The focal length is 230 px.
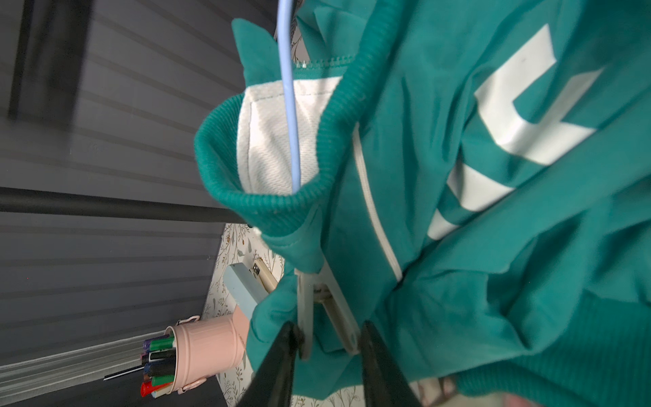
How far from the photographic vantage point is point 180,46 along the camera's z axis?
436 millimetres

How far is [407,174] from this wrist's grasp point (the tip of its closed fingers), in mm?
72

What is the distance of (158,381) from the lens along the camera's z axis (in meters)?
0.34

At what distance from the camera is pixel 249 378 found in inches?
16.15

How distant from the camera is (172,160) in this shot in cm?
48.2

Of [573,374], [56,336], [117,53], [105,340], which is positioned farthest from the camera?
[105,340]

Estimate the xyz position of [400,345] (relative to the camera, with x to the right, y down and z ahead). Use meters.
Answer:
(0.035, 0.062, 0.107)

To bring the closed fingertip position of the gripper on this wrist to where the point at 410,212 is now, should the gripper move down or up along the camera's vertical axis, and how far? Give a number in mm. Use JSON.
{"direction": "up", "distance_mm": 47}

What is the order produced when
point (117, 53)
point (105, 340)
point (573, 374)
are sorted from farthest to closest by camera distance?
point (105, 340) → point (117, 53) → point (573, 374)

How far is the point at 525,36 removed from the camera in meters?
0.08

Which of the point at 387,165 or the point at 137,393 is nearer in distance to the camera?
the point at 387,165

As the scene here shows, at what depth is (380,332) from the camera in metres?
0.12

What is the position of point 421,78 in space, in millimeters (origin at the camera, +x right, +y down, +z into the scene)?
(37, -45, 88)

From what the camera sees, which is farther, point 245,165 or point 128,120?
point 128,120

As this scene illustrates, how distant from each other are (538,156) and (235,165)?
111 millimetres

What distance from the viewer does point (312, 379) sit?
0.13 meters

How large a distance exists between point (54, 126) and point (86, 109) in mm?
49

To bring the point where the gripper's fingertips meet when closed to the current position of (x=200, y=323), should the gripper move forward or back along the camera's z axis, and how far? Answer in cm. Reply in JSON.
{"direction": "forward", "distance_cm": 31.9}

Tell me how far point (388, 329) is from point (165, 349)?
41.6cm

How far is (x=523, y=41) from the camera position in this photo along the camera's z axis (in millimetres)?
82

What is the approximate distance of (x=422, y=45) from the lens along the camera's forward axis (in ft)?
0.29

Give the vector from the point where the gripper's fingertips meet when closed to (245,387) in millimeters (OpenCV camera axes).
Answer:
(-145, 264, 319)

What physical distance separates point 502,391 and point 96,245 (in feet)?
2.04

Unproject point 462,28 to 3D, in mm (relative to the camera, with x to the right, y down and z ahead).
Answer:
(52, -62, 86)

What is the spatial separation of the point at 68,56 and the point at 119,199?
267 millimetres

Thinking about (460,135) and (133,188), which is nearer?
(460,135)

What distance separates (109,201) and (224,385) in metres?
0.41
